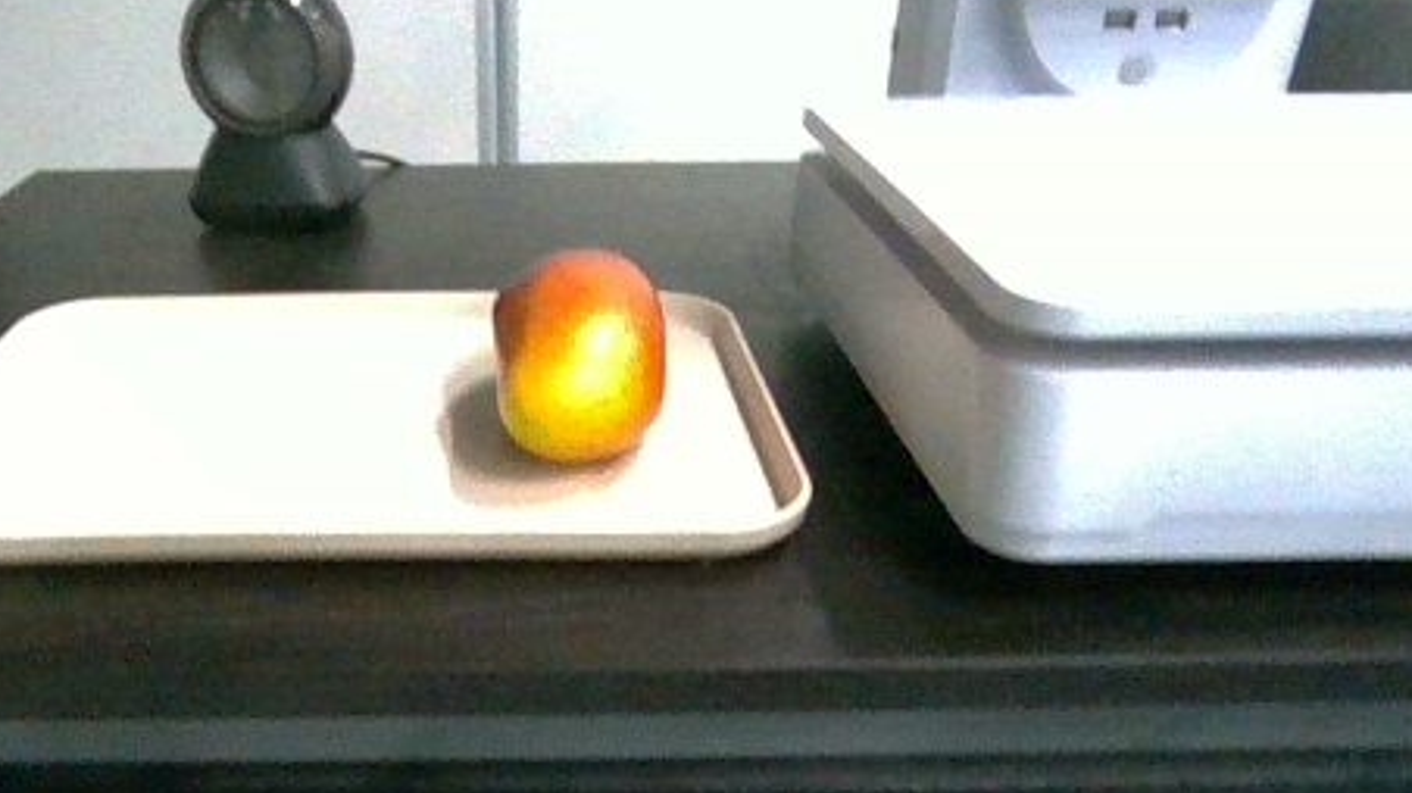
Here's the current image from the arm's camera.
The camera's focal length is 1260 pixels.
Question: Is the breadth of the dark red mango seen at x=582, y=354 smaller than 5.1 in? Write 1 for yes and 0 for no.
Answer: 1

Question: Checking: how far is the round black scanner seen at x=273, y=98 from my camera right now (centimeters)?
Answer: Around 68.1 cm.

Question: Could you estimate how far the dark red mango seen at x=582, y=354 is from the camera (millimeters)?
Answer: Around 402 mm.

